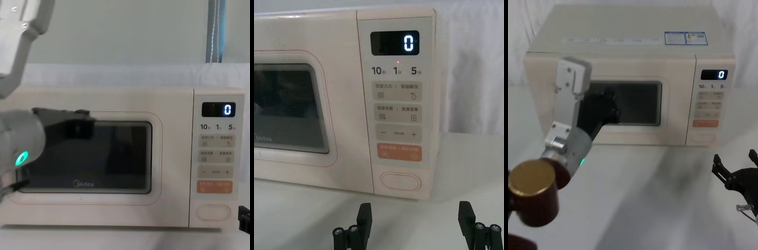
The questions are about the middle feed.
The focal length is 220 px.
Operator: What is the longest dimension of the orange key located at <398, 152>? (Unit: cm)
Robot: 5.9
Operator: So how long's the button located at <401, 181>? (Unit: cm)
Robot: 5.8
